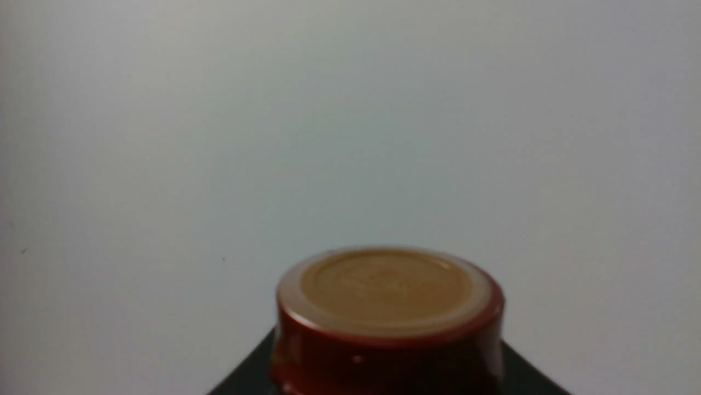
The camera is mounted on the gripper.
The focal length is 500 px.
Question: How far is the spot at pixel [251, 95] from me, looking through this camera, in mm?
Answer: ~475 mm

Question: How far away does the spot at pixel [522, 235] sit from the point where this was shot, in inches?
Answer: ~14.1 in

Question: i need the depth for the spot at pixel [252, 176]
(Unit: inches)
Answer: ~19.1 in

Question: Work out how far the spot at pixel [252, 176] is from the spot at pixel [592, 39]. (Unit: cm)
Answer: ~31.4 cm

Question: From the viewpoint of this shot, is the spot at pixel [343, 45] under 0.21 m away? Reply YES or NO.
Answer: NO

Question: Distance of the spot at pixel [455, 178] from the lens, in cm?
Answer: ~37.9 cm

